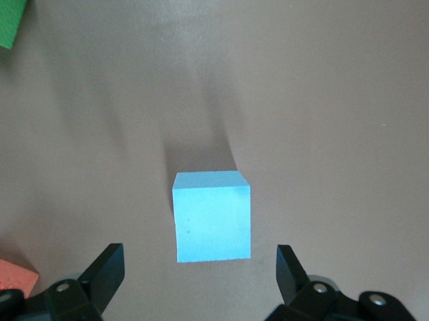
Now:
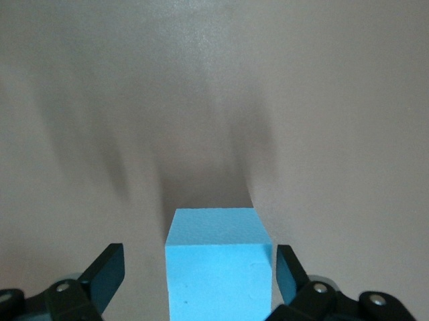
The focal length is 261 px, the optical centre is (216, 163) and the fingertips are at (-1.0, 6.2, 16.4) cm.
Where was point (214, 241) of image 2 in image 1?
[208, 186]
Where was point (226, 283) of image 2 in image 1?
[218, 216]
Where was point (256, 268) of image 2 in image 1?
[239, 205]
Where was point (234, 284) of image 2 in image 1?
[224, 217]
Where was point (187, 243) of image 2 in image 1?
[188, 187]
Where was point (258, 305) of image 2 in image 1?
[241, 233]
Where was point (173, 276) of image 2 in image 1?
[178, 212]
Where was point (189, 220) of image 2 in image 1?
[188, 177]
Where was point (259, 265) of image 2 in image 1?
[241, 202]
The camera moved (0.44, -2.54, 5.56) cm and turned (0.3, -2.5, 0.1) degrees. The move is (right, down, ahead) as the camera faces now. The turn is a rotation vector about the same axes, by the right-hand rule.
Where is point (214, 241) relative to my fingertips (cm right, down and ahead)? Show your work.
In image 1: (208, 186)
Lens distortion: small
Corrected for the turn = (208, 186) rotated by (-0.3, 2.5, -0.1) degrees = (219, 187)
Shift in y = 187 - 241 = -54 px
Pixels from centre = 187 - 163 = 24 px
Depth = (focal length * move down - pixels from centre * move ahead) / shift = (261 * (-2.54) - 24 * 5.56) / (-54) = (-662.94 - 133.44) / (-54) = -796.38 / (-54) = 14.7 cm
Right of the camera = (x - centre x) * depth / focal length = (214 - 216) * 14.7 / 261 = -0.1 cm
Down from the camera = (y - centre y) * depth / focal length = (241 - 163) * 14.7 / 261 = 4.4 cm
From the fingertips = (right, down, depth) - fingertips = (-0.1, 4.4, 14.7) - (-1.0, 6.2, 16.4) = (0.9, -1.8, -1.7) cm
Between the fingers? no
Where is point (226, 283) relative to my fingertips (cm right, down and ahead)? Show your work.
In image 1: (218, 216)
Lens distortion: small
Corrected for the turn = (218, 216) rotated by (-0.3, 2.5, -0.1) degrees = (230, 217)
Shift in y = 217 - 283 = -66 px
Pixels from centre = 217 - 163 = 54 px
Depth = (focal length * move down - pixels from centre * move ahead) / shift = (261 * (-2.54) - 54 * 5.56) / (-66) = (-662.94 - 300.24) / (-66) = -963.18 / (-66) = 14.6 cm
Right of the camera = (x - centre x) * depth / focal length = (226 - 216) * 14.6 / 261 = 0.6 cm
Down from the camera = (y - centre y) * depth / focal length = (283 - 163) * 14.6 / 261 = 6.7 cm
From the fingertips = (right, down, depth) - fingertips = (0.6, 6.7, 14.6) - (-1.0, 6.2, 16.4) = (1.6, 0.5, -1.8) cm
Between the fingers? yes
